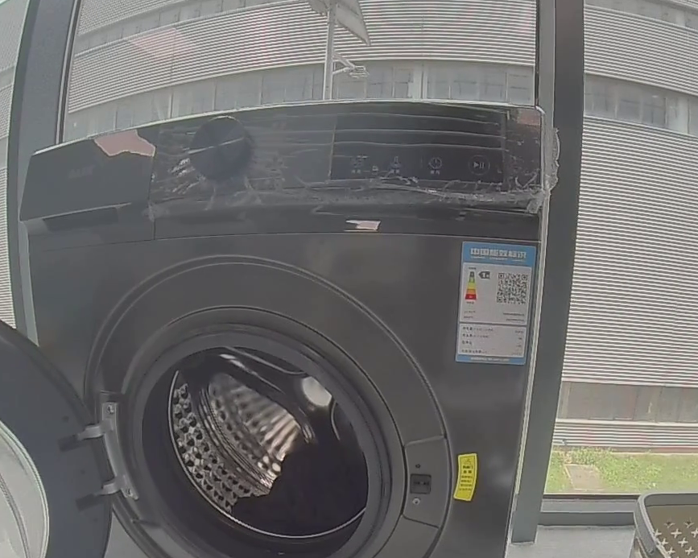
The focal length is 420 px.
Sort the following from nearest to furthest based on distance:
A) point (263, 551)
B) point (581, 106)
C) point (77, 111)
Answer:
point (263, 551)
point (581, 106)
point (77, 111)

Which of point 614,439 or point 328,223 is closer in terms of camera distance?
point 328,223

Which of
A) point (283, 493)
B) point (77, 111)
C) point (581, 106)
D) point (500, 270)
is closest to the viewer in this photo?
point (500, 270)

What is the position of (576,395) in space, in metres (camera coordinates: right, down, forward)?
(0.579, 0.283, 0.939)

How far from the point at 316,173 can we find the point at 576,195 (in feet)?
2.189

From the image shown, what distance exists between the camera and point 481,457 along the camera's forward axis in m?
0.373

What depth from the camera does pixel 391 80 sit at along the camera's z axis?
1.032m

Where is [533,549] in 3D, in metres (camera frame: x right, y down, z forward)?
(0.451, 0.667, 0.830)

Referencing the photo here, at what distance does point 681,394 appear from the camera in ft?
2.874

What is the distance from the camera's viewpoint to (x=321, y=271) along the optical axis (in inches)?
15.75

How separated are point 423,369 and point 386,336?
0.047m

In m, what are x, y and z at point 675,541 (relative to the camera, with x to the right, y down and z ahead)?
(0.550, 0.424, 0.475)

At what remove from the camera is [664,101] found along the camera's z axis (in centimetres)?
83.2

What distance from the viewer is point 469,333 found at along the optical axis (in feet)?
1.219

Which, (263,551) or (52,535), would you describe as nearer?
(52,535)

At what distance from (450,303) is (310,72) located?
0.933 m

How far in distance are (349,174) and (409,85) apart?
2.500 feet

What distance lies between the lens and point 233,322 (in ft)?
1.420

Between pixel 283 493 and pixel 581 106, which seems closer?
pixel 283 493

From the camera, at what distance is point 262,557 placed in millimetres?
469

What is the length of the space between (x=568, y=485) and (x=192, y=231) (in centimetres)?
110.6

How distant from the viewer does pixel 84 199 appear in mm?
449

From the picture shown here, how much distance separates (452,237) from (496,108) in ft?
0.420
